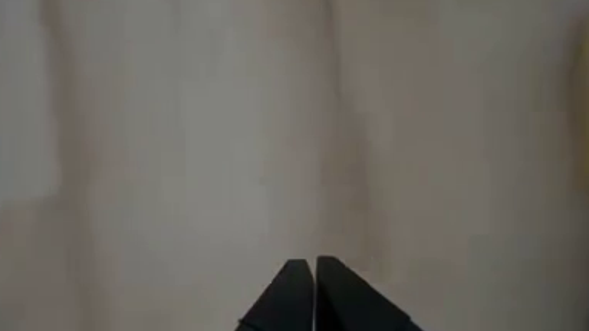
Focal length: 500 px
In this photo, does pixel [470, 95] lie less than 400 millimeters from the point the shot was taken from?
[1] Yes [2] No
1

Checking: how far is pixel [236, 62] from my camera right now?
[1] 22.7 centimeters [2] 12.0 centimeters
1

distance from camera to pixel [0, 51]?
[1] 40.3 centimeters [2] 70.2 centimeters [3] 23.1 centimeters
3

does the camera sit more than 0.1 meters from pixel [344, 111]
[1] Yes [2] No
1

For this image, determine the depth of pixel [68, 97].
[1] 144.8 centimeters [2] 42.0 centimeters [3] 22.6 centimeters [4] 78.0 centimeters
3

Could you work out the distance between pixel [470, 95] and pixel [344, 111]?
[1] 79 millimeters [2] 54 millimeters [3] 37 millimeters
2

